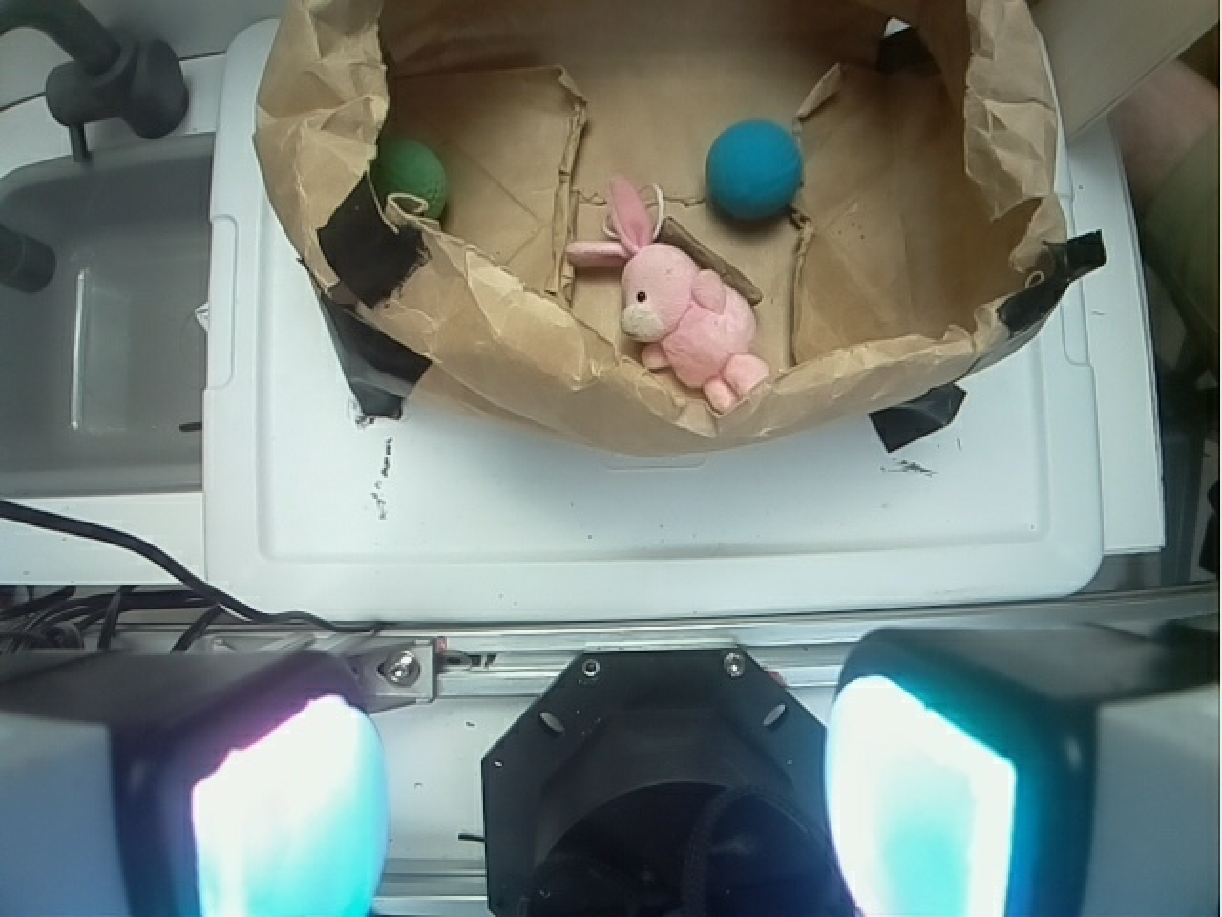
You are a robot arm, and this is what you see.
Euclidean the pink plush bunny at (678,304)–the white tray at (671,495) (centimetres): 8.3
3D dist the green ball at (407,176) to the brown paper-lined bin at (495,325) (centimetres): 13.6
